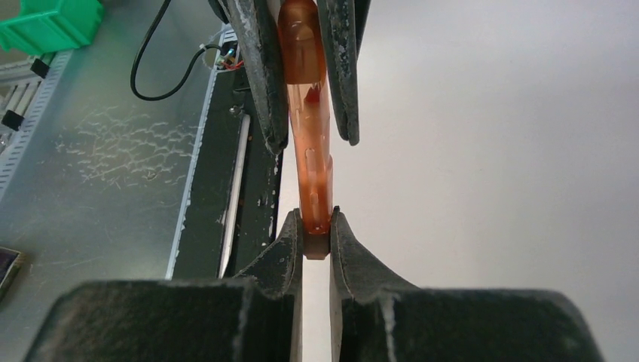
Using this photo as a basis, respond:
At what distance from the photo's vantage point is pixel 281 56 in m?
0.08

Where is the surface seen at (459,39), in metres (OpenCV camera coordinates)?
(0.184, -0.190, 0.434)

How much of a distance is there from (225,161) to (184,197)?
70mm

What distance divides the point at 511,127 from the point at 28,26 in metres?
0.81

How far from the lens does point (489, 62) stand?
1.336ft

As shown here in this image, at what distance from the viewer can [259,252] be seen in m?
0.37

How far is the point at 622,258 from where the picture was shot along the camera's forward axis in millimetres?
286

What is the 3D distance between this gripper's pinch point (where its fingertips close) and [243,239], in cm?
25.2

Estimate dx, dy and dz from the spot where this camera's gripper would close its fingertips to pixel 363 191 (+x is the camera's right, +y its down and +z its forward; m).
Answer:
(0.049, -0.005, 0.222)

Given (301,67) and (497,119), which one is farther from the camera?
(497,119)

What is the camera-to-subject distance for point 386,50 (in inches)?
17.95

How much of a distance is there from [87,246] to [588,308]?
0.56m

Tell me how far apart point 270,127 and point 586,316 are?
0.33 metres

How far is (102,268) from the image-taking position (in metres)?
0.41

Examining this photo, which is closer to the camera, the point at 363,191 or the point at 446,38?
the point at 363,191

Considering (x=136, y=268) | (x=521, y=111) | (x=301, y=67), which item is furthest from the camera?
(x=136, y=268)

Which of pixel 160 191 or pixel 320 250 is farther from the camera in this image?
pixel 160 191

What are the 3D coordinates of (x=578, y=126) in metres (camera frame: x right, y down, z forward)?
(0.276, -0.059, 0.346)

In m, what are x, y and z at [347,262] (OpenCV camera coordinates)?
(0.007, 0.022, 0.088)

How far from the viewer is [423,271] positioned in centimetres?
32.1

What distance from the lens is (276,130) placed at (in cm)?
8.5

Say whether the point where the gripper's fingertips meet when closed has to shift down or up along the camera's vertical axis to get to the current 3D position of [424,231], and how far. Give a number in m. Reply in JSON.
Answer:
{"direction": "down", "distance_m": 0.035}

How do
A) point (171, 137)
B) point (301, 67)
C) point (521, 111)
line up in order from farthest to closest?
point (171, 137), point (521, 111), point (301, 67)

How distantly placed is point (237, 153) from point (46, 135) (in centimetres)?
37.7

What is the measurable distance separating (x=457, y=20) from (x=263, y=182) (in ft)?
1.14

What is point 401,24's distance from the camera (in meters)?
0.47

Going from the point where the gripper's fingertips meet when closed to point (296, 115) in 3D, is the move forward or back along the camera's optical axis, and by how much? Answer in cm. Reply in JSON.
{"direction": "back", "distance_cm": 4.9}
